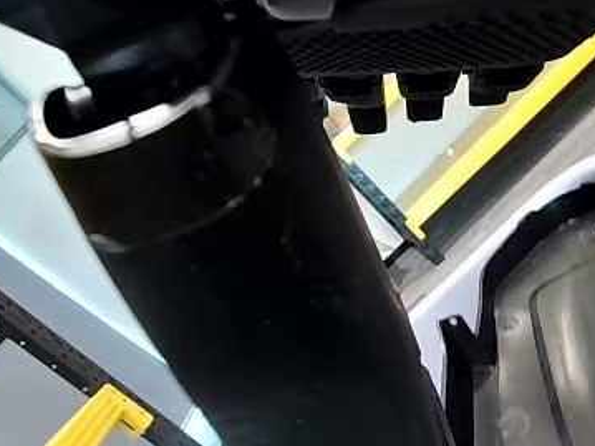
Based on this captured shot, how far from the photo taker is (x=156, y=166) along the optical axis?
57 mm

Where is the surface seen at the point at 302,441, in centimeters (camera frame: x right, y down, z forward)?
(0.1, 3.1, 7.0)

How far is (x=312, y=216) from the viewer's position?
0.06 m

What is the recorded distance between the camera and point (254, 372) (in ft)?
0.22

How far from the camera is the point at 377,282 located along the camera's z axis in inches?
2.72

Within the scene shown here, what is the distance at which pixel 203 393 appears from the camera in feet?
0.22

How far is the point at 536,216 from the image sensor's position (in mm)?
323

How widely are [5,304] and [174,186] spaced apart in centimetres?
87.8

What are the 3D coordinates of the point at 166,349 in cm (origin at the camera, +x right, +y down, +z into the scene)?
(-1.6, 1.6, 6.7)

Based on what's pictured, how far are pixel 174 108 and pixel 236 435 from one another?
0.144 ft

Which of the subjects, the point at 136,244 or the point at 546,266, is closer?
the point at 136,244

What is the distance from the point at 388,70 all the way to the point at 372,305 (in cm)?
3.4

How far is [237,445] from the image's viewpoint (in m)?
0.07

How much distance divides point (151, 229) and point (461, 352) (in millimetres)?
249

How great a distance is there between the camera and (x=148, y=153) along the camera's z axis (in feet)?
0.18

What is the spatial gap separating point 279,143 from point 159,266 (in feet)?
0.07

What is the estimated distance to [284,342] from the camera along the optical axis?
6.5 cm

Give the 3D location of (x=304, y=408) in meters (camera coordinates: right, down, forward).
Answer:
(0.001, 0.025, 0.068)

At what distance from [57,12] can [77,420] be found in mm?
825

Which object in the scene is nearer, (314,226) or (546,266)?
(314,226)
